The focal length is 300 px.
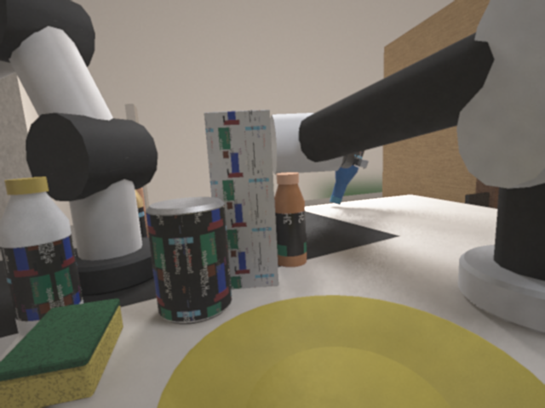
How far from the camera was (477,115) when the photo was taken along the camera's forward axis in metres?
0.28

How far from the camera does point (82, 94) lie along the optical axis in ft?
1.18

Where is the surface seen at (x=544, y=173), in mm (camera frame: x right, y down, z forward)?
(204, -23, 228)

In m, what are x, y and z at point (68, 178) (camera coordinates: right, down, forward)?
(-0.224, -0.029, 0.334)

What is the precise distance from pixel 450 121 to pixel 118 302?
373 mm

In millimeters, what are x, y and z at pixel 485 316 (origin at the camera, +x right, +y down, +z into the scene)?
(190, 100, 270)

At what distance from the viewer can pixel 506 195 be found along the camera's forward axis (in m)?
0.28

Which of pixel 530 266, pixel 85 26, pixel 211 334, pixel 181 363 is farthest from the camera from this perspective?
pixel 85 26

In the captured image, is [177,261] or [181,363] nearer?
[181,363]

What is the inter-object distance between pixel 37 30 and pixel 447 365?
20.29 inches

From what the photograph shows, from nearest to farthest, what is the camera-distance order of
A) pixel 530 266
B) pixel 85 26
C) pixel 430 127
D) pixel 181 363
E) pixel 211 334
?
pixel 181 363 → pixel 211 334 → pixel 530 266 → pixel 430 127 → pixel 85 26

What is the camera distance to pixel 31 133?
341 mm

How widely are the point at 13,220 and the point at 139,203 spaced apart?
24.9 centimetres

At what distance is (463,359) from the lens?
0.20 m

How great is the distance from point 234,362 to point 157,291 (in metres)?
0.12

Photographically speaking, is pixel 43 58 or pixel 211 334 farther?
pixel 43 58

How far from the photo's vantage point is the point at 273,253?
34.5cm

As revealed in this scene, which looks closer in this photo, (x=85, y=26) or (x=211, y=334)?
(x=211, y=334)

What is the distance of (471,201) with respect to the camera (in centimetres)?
248.3

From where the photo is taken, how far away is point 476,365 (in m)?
0.19

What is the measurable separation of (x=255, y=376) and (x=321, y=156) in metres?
0.36

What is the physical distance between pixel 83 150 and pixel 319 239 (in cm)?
36.6

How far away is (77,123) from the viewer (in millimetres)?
323
